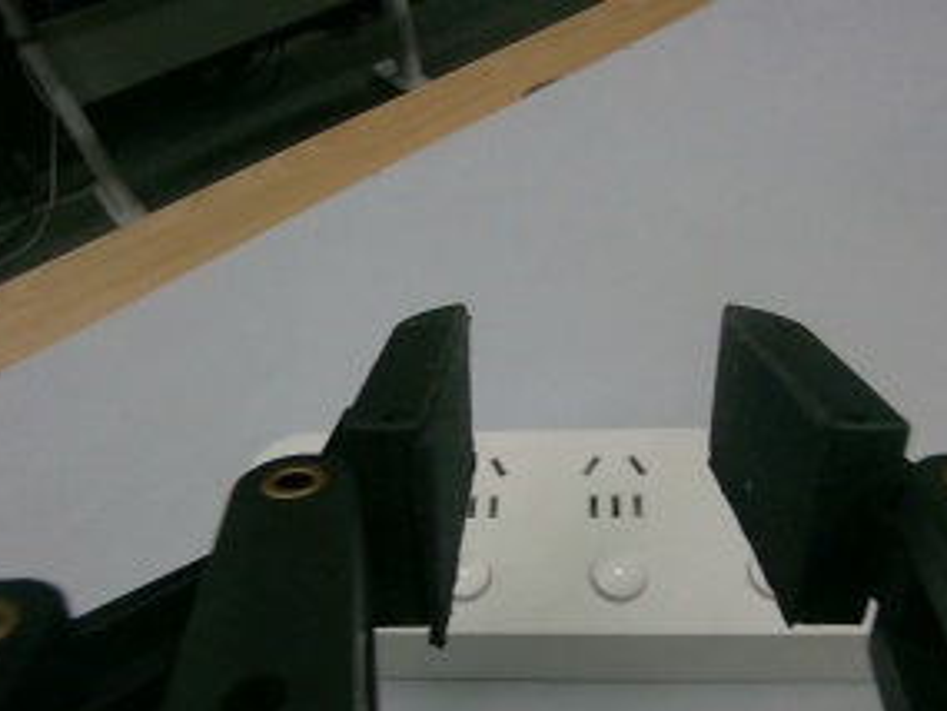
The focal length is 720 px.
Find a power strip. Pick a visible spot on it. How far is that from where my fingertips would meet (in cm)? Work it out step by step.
Where the fingertips would meet: at (577, 367), depth ≈ 10.8 cm
Power strip: at (609, 583), depth ≈ 19.3 cm
Ahead = object depth - fingertip depth = 19.3 - 10.8 = 8.5 cm
Right of the fingertips ≈ 1.3 cm
Down from the fingertips ≈ 5.4 cm
Straight-line distance = sqrt(ahead^2 + right^2 + down^2) = sqrt(8.5^2 + 1.3^2 + 5.4^2) = 10.2 cm
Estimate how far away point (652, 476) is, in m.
0.22
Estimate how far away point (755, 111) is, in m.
0.41
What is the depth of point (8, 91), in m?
1.46
